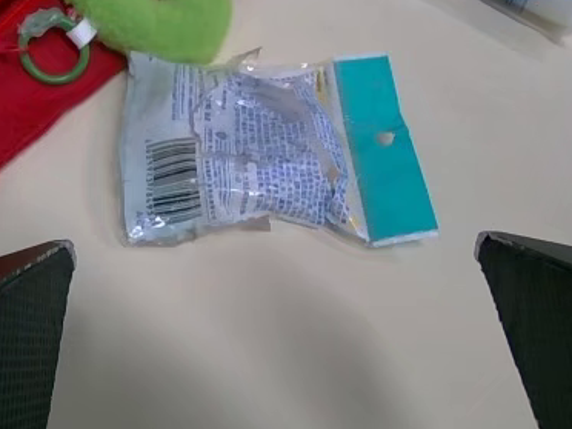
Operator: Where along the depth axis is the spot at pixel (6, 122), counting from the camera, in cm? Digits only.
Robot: 17.3
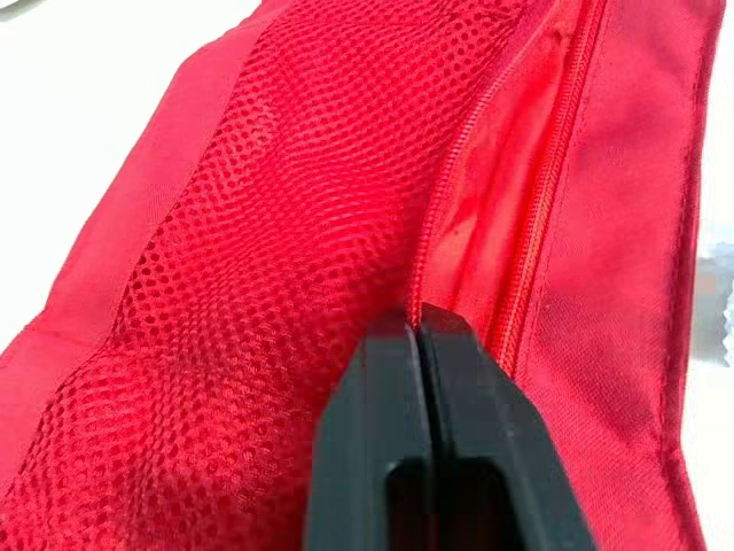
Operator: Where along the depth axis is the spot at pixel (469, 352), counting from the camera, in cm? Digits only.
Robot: 7.0
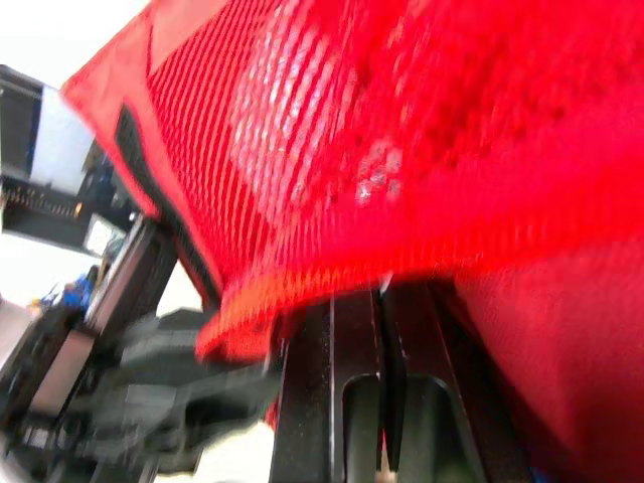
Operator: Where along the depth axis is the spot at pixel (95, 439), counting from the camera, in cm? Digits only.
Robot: 9.8
